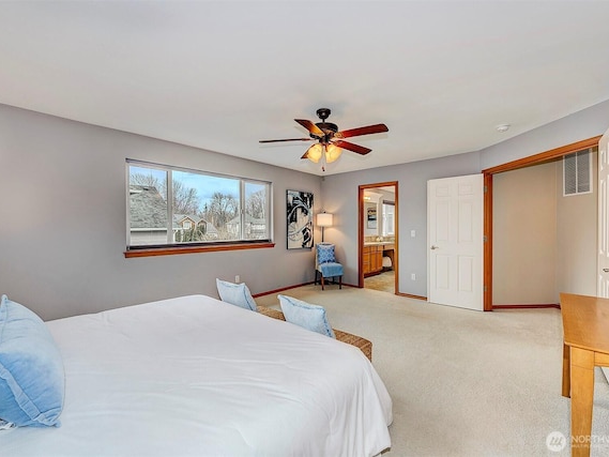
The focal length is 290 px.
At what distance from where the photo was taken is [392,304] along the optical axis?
466 cm

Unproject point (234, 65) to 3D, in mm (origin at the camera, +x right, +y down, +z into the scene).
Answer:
(-511, -1192, 2089)

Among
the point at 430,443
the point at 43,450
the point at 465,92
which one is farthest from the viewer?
the point at 465,92

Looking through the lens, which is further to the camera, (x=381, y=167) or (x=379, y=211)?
(x=379, y=211)

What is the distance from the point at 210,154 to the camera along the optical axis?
437 cm

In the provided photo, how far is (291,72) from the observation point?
217 centimetres

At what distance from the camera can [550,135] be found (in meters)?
3.23

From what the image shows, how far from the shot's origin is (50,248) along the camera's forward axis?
297 centimetres

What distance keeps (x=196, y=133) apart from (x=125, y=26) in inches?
74.9

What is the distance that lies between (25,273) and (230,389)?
2991mm

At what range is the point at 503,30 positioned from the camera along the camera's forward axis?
1.74 meters

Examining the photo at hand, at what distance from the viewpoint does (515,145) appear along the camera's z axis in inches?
148

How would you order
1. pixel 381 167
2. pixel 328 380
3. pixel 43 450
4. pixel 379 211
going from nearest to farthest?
pixel 43 450 < pixel 328 380 < pixel 381 167 < pixel 379 211

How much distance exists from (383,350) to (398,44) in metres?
2.69

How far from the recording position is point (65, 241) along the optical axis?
3.06m

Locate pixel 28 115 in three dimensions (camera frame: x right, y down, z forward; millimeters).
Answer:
(-2763, -1133, 2828)

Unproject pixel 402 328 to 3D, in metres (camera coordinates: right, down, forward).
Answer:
(1.23, 1.25, 3.59)

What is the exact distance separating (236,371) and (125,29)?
2.04 metres

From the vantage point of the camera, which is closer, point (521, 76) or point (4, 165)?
point (521, 76)

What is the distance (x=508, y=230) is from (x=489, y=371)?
282 cm

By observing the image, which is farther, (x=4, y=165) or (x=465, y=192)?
(x=465, y=192)

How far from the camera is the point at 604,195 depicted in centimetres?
240

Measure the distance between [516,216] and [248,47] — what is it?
4636 millimetres
